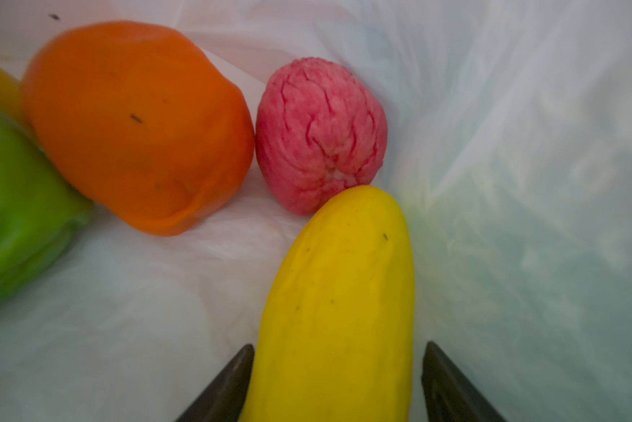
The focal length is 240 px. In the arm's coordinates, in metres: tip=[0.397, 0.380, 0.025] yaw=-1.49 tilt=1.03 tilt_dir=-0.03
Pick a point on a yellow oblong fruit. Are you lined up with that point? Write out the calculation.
Yellow oblong fruit: pixel (345, 288)
Where the gripper would land if lowered straight down: (336, 357)
Error right in the picture ≈ -0.005 m, ignoring height (the point only appears right of the landing spot because of the viewpoint)
Error up in the picture ≈ 0.014 m
Picture right, in the arm's axes = (cos(yaw), sin(yaw)) = (cos(-1.49), sin(-1.49)) = (0.081, -0.997)
Picture up, in the arm's axes = (-sin(yaw), cos(yaw)) = (0.997, 0.081)
Move = error right × picture right + error up × picture up = -0.005 × (0.081, -0.997) + 0.014 × (0.997, 0.081) = (0.014, 0.006) m
Goal = tip + move = (0.397, 0.380) + (0.014, 0.006) = (0.411, 0.386) m
Length of the move = √(0.014² + 0.006²) = 0.015 m
Lined up (within 0.02 m)? 0.015 < 0.02, so yes
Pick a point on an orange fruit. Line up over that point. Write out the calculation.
Orange fruit: pixel (138, 126)
Where the gripper would land if lowered straight down: (336, 357)
Error right in the picture ≈ -0.072 m
Error up in the picture ≈ 0.056 m
Picture right, in the arm's axes = (cos(yaw), sin(yaw)) = (cos(-1.49), sin(-1.49)) = (0.081, -0.997)
Picture up, in the arm's axes = (-sin(yaw), cos(yaw)) = (0.997, 0.081)
Move = error right × picture right + error up × picture up = -0.072 × (0.081, -0.997) + 0.056 × (0.997, 0.081) = (0.050, 0.076) m
Goal = tip + move = (0.397, 0.380) + (0.050, 0.076) = (0.447, 0.456) m
Length of the move = √(0.050² + 0.076²) = 0.091 m
Lined up to begin with (within 0.02 m)? 0.091 ≥ 0.02, so no
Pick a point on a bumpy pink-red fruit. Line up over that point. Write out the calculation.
Bumpy pink-red fruit: pixel (322, 135)
Where the gripper would land if lowered straight down: (336, 357)
Error right in the picture ≈ -0.013 m
Error up in the picture ≈ 0.070 m
Picture right, in the arm's axes = (cos(yaw), sin(yaw)) = (cos(-1.49), sin(-1.49)) = (0.081, -0.997)
Picture up, in the arm's axes = (-sin(yaw), cos(yaw)) = (0.997, 0.081)
Move = error right × picture right + error up × picture up = -0.013 × (0.081, -0.997) + 0.070 × (0.997, 0.081) = (0.069, 0.019) m
Goal = tip + move = (0.397, 0.380) + (0.069, 0.019) = (0.466, 0.399) m
Length of the move = √(0.069² + 0.019²) = 0.072 m
Lined up to begin with (within 0.02 m)? 0.072 ≥ 0.02, so no
